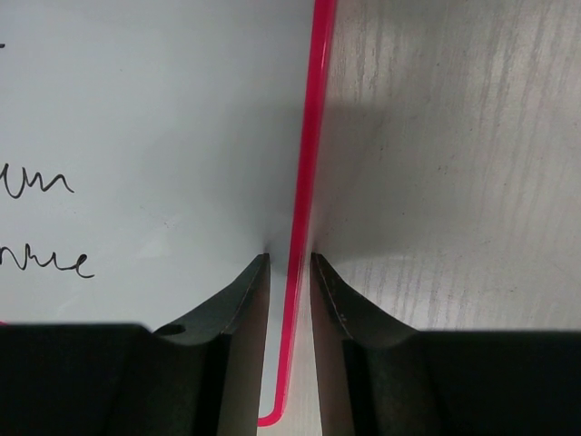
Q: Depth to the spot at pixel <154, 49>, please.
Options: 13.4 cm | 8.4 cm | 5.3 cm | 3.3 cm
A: 13.4 cm
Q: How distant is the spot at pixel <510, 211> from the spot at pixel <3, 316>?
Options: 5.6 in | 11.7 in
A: 11.7 in
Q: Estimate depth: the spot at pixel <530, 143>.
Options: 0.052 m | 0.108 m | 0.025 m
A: 0.108 m
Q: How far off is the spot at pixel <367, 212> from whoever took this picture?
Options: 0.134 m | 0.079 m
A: 0.134 m
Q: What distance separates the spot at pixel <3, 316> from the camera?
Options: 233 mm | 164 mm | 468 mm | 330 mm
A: 233 mm
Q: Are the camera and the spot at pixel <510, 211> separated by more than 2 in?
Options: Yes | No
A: Yes
